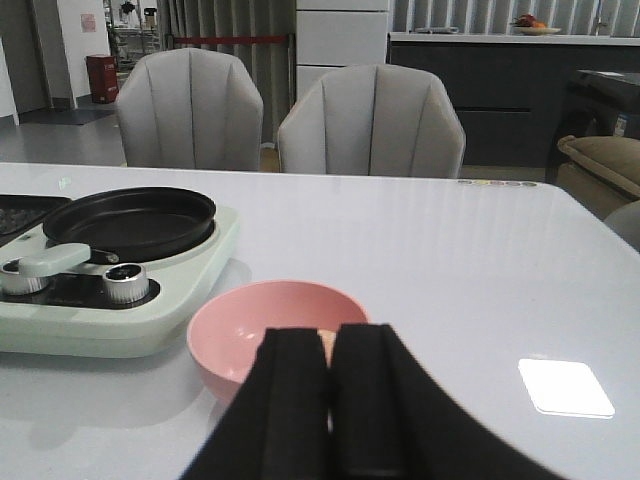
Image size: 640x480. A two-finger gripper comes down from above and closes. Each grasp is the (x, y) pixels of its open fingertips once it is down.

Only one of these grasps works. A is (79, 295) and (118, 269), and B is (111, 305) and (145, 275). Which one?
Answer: B

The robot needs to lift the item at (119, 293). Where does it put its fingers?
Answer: [[88, 295], [163, 283]]

